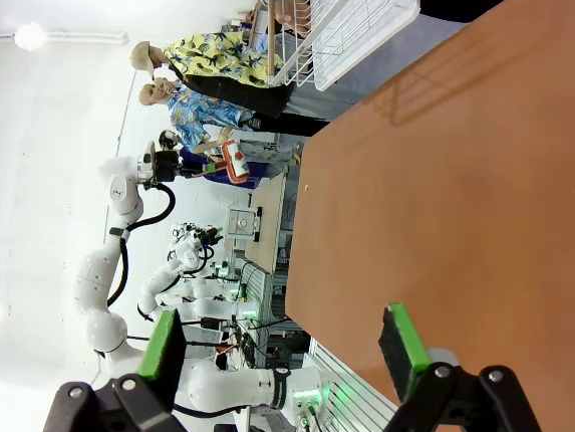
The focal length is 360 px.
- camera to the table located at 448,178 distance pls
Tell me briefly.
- Approximately 0.513 m.
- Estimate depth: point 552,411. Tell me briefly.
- Approximately 0.255 m.
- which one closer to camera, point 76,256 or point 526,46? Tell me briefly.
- Point 526,46, I think.
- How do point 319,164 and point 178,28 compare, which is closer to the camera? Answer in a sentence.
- I'd say point 319,164.
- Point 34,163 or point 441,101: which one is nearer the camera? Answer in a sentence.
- The nearer one is point 441,101.
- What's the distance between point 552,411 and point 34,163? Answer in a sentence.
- They're about 4.181 m apart.
